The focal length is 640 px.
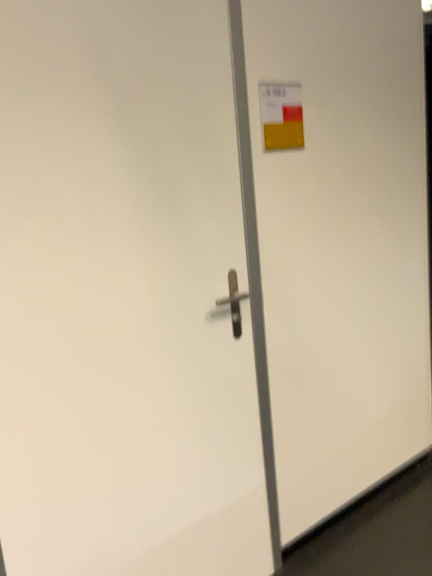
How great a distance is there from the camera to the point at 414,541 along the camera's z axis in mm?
2400

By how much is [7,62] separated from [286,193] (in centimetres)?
104

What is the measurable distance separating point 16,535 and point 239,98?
1.41 meters

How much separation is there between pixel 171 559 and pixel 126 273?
0.91 metres

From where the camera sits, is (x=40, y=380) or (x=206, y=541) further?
(x=206, y=541)

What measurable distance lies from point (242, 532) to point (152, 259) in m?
1.02

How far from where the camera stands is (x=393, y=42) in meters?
2.59

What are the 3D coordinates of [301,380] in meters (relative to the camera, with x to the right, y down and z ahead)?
(0.32, 0.34, 2.36)

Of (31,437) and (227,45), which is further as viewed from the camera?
(227,45)

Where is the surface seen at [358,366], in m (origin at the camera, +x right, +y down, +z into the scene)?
(0.58, 0.32, 2.60)

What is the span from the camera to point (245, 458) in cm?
219

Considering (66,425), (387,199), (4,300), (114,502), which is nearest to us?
(4,300)

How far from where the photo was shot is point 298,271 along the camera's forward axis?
7.55 feet

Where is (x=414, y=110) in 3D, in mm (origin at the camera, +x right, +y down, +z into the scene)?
(852, -762, 2742)

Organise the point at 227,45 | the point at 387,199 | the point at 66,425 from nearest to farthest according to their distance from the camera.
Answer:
the point at 66,425 < the point at 227,45 < the point at 387,199

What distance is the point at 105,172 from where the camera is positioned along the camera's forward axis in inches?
68.1

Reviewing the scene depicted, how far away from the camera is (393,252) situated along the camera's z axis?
2.72 meters

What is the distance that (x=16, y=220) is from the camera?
1570 millimetres

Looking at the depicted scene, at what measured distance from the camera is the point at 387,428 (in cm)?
281

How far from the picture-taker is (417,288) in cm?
287

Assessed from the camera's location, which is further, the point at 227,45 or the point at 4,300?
the point at 227,45

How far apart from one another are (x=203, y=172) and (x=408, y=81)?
1.23 meters

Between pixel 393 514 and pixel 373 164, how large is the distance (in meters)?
1.43
